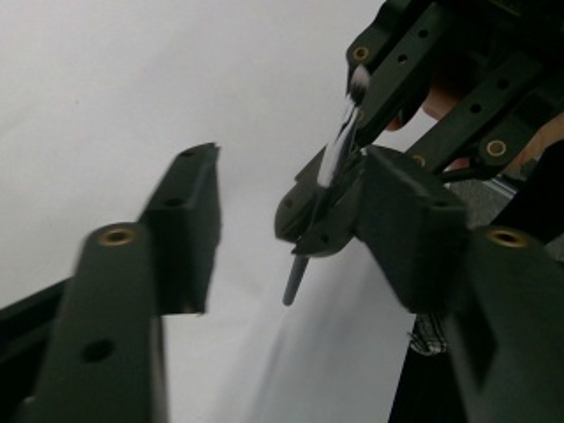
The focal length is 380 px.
1. Quick one: pixel (314, 349) nearer the lens than pixel (201, 263)? (yes/no)
no
2. From where this photo was taken, how far away is pixel (467, 143), in cm? Round it.
roughly 13 cm
3. What distance is pixel (120, 85) from the camera at, in cm? Round it.
roughly 29 cm
4. how far away is pixel (177, 282) from the camera in this shot
Report lengths in cm. Round it.
roughly 9 cm
5. How far is pixel (515, 113) from where the picture was taken, in cm? Round it.
roughly 13 cm
6. How far into the scene is pixel (154, 207), counting from the camera, in cm? Round it.
roughly 8 cm
7. Based on this photo, what's the distance between pixel (120, 85) and pixel (201, 263), in cm? Round it.
roughly 25 cm
